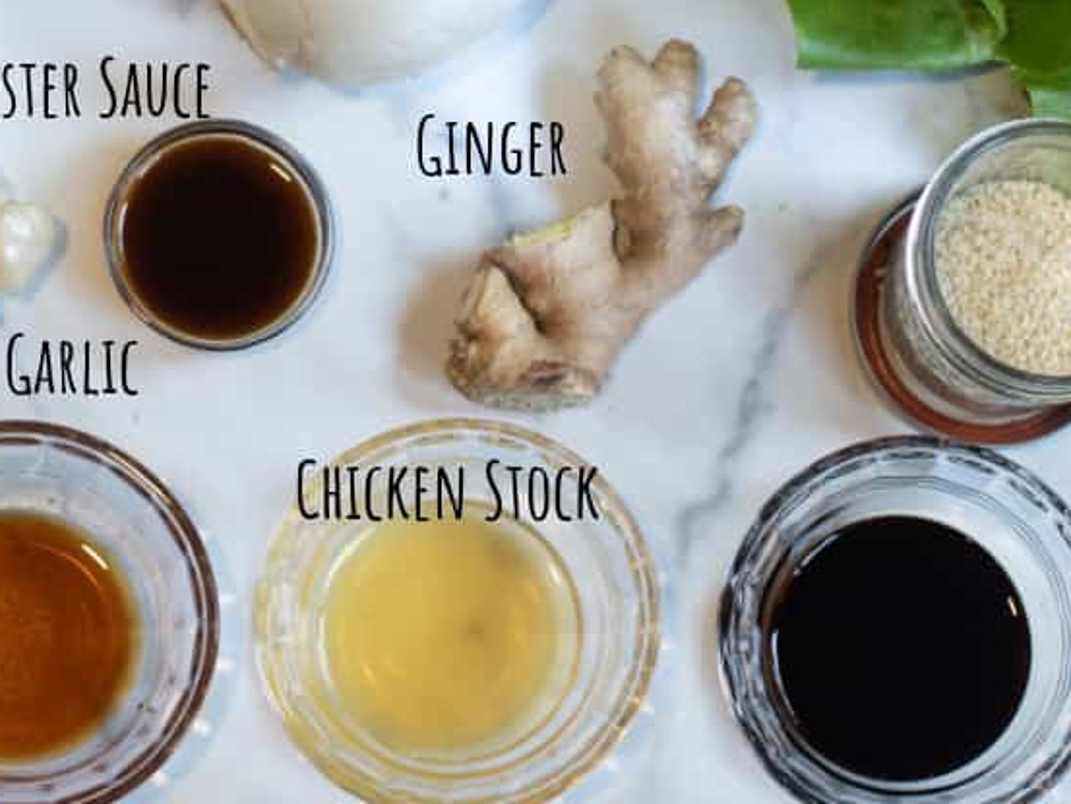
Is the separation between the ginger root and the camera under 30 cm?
no
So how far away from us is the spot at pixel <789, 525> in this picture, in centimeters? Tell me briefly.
Roughly 71.8 cm from the viewpoint.
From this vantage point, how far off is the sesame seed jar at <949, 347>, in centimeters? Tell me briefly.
69.2 cm or so.
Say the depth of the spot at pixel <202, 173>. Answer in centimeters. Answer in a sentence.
I'd estimate 72.7 cm.
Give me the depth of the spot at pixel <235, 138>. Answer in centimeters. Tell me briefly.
72.6 cm from the camera.
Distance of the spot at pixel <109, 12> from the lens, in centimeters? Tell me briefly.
Estimated at 74.1 cm.
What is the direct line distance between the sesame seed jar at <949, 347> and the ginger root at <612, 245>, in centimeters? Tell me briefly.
About 8.5 cm.
